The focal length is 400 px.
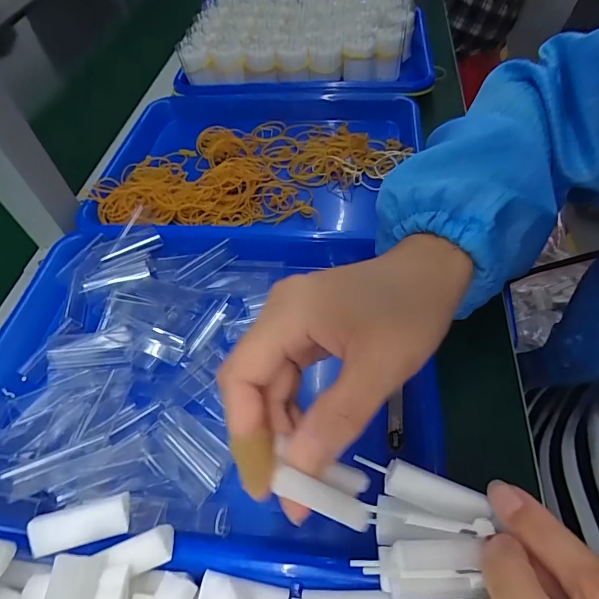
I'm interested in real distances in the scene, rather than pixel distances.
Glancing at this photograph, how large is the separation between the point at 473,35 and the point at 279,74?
2.803 feet

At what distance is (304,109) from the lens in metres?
0.495

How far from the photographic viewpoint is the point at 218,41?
0.488 meters

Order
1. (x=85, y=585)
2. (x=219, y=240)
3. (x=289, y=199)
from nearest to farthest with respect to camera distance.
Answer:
(x=85, y=585)
(x=219, y=240)
(x=289, y=199)

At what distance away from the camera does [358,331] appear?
6.62 inches

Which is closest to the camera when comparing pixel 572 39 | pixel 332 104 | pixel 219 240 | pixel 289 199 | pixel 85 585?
pixel 85 585

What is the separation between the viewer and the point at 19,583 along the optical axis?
0.702ft

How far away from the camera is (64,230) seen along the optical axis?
0.377 meters

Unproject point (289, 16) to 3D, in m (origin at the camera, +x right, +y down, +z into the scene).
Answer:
(-0.014, -0.379, 0.540)

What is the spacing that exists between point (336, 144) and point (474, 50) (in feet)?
2.980

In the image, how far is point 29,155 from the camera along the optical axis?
335 millimetres

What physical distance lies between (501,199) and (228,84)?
417 millimetres

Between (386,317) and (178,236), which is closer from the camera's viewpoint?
(386,317)

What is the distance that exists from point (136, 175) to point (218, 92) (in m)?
0.159

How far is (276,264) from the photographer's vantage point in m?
0.358

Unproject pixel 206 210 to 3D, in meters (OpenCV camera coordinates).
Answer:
(-0.090, -0.086, 0.390)

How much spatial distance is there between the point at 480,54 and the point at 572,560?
1.261 metres

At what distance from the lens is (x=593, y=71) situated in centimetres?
24.3

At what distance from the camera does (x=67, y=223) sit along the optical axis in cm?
37.6

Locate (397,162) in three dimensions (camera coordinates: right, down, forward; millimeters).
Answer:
(104, -145, 428)

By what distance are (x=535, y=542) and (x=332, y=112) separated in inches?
18.30

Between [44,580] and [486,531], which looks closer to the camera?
[486,531]

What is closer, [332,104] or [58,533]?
[58,533]
